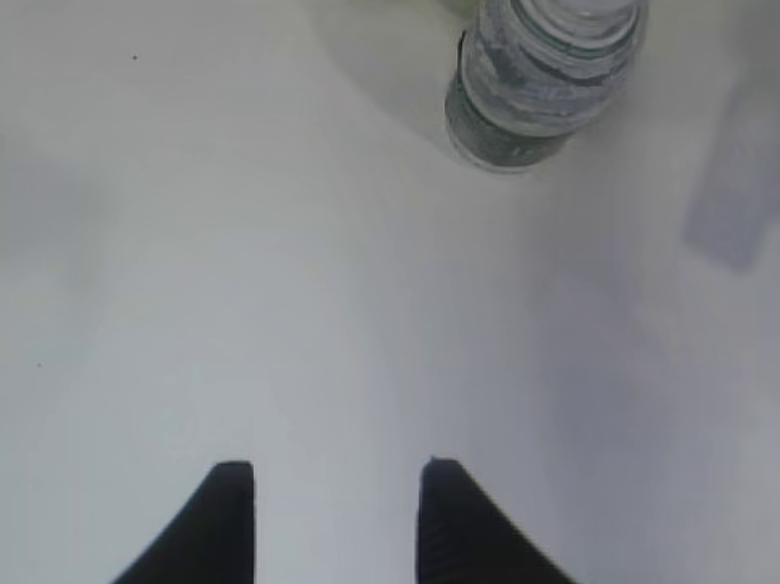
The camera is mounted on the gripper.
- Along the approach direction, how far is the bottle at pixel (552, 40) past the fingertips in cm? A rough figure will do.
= 16
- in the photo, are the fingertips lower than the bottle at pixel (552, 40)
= yes
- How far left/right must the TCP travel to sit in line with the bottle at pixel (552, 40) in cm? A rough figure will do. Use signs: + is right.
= 7
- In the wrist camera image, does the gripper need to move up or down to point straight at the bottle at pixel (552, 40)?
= up
